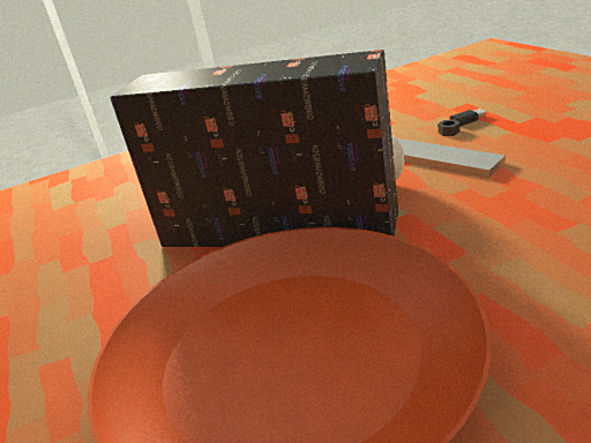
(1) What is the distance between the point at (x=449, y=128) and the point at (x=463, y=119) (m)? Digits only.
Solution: 0.03
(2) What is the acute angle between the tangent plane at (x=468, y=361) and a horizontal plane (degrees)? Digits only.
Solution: 28
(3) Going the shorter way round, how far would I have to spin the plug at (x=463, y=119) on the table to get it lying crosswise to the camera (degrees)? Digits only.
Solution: 22
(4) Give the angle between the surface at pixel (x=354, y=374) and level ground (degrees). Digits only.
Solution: 0
